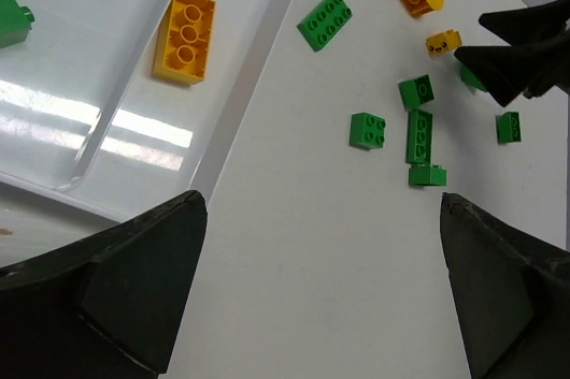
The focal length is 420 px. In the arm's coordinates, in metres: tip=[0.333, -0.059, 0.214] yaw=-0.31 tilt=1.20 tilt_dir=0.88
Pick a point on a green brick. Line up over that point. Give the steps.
Green brick: at (326, 20)
Spot straight below the gripper: (132, 210)
Offset right in the picture ~ 0.160 m
Offset up in the picture ~ 0.190 m
Picture right, in the arm's axes = (cos(yaw), sin(yaw)) = (cos(-0.31), sin(-0.31)) = (0.952, -0.305)
Picture up, in the arm's axes = (-sin(yaw), cos(yaw)) = (0.305, 0.952)
Move = offset right * picture right + offset up * picture up = 0.160 * (0.952, -0.305) + 0.190 * (0.305, 0.952) = (0.210, 0.132) m
New position = tip + move = (0.333, -0.059) + (0.210, 0.132) = (0.543, 0.073) m
Length of the move = sqrt(0.210**2 + 0.132**2) = 0.248 m
Lined up to begin with (within 0.02 m)? 0.248 >= 0.02, so no
